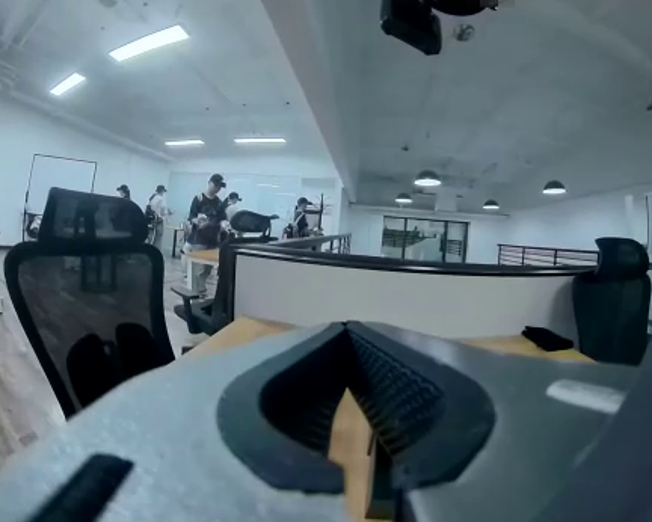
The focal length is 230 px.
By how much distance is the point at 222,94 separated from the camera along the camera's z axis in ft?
11.390

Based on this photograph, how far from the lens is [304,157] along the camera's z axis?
5.154 meters

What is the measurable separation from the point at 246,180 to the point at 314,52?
487.3cm

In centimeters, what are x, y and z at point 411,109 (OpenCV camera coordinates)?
(163.0, -283.7, 350.1)

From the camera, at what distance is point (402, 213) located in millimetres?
6255

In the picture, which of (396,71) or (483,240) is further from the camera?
(483,240)

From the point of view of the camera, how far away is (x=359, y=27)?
5.921 feet

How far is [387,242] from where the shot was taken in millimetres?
6435

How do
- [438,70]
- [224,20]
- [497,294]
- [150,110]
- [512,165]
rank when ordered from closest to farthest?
[497,294]
[224,20]
[438,70]
[150,110]
[512,165]

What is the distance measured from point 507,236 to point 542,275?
6986mm

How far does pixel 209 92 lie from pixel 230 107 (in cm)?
66.0

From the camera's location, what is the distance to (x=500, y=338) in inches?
30.19

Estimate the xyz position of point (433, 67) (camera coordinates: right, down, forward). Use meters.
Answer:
(1.557, -2.719, 2.285)

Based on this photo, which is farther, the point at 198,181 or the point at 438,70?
the point at 198,181

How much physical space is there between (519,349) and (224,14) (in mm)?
3954

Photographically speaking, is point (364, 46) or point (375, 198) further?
point (375, 198)

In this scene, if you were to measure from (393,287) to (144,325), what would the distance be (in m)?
0.922

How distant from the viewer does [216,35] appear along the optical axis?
6.522 feet

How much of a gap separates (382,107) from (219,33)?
308.2 centimetres

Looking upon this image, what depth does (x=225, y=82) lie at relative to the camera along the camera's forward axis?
3.150 m

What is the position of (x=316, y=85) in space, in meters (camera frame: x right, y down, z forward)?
(-0.087, -1.260, 1.328)

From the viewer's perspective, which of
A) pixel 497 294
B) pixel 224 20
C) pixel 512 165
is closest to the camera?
pixel 497 294

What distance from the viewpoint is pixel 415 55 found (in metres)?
2.128
